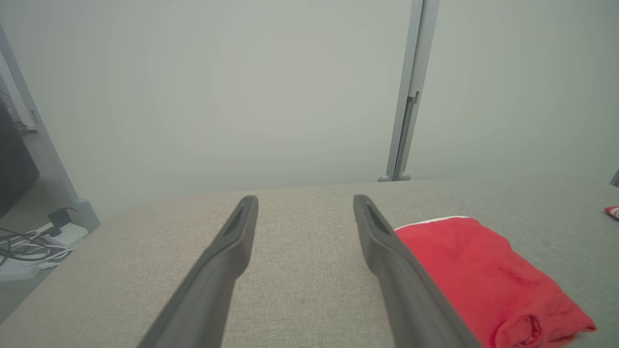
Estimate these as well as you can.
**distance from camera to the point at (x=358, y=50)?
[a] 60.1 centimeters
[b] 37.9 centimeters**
[a]

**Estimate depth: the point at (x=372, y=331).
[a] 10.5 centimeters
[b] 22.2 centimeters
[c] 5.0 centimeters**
[b]

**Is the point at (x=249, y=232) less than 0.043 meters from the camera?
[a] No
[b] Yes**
[a]

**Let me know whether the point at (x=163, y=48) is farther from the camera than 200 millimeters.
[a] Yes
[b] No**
[a]

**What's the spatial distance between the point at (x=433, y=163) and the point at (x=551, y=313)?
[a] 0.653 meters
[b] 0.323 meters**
[a]

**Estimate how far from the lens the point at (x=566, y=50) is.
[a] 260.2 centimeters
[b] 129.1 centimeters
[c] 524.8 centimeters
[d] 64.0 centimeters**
[d]

